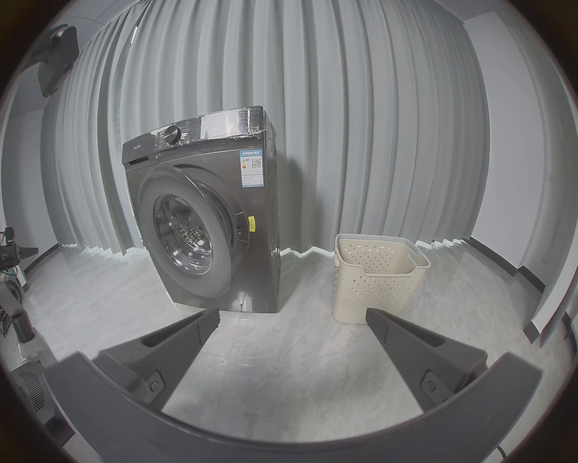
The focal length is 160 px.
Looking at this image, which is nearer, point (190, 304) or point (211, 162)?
point (211, 162)

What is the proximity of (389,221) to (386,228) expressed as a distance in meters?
0.064

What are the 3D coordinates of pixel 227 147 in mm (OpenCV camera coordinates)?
(-185, -249, 415)

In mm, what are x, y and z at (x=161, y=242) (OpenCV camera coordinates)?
(-512, 45, 520)

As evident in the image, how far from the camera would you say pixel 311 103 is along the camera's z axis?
80.3cm

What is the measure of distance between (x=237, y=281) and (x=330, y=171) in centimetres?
86.8

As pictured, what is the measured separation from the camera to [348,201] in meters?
1.083

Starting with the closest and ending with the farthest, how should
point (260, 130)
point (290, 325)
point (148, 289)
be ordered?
point (260, 130)
point (290, 325)
point (148, 289)

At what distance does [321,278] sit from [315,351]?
0.484m

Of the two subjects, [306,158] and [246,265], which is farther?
[306,158]

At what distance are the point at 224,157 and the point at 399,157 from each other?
1182 mm

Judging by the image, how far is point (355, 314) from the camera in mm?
616

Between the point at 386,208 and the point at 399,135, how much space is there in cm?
56.4

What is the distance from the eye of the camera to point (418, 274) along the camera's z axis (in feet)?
1.594

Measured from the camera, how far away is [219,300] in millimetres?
679

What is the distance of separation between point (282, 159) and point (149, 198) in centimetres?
78.4

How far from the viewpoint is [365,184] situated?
103.1cm

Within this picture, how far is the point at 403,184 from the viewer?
101.6cm

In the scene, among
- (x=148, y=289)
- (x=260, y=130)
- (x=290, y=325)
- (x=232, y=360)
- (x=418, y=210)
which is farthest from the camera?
(x=418, y=210)

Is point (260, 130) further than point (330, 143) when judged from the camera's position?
No

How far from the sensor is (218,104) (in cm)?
79.1

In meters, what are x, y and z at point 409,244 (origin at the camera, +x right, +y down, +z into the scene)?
(0.577, 0.064, 0.638)

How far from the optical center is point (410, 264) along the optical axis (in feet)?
2.014
